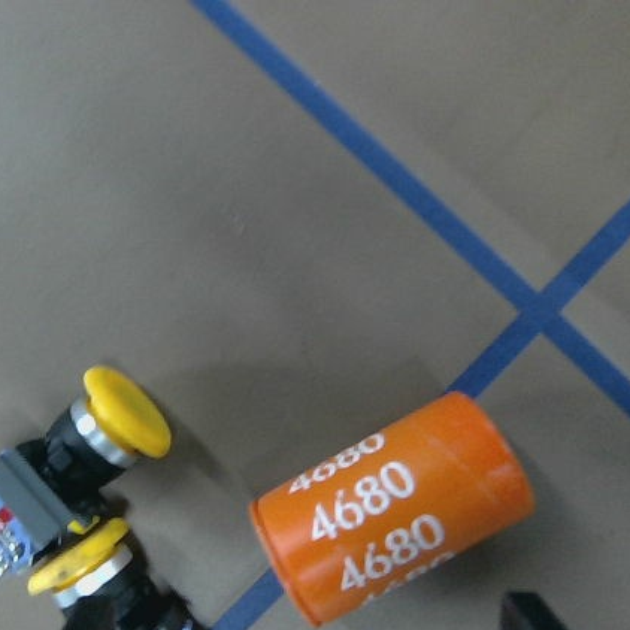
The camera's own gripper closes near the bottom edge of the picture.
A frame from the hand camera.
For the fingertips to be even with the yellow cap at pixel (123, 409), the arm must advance 7 centimeters.
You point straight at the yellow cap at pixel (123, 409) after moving 6 centimeters to the left and 4 centimeters up.
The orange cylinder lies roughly 7 centimeters from the fingertips.
